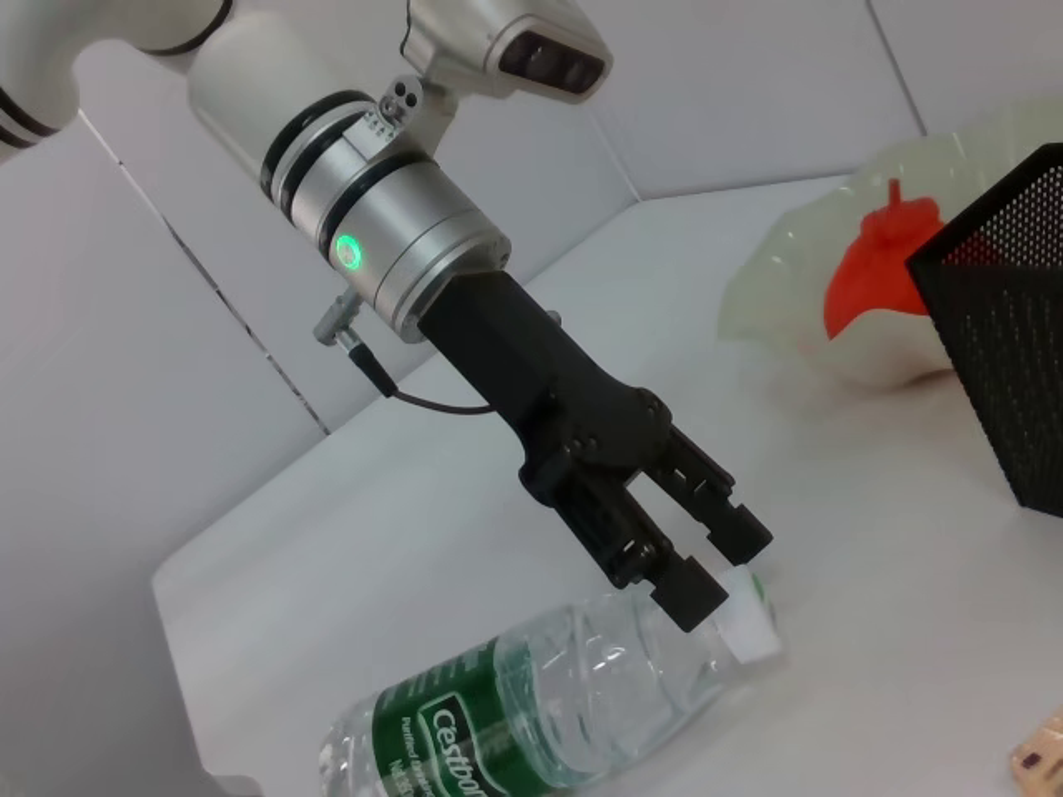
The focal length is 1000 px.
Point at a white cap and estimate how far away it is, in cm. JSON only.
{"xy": [743, 621], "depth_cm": 35.2}
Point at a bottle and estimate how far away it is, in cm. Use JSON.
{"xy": [570, 696], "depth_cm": 35.6}
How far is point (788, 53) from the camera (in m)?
0.745
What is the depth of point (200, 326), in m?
0.900
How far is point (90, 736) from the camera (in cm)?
91.0
